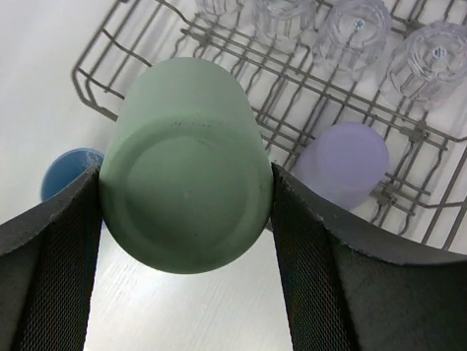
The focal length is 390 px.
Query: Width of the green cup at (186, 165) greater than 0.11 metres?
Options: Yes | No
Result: No
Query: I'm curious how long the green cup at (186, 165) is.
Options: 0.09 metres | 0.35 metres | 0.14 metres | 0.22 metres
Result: 0.09 metres
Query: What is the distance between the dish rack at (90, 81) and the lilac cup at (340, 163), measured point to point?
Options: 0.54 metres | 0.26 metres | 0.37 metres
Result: 0.37 metres
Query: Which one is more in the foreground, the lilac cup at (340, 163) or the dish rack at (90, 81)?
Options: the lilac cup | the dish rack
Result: the lilac cup
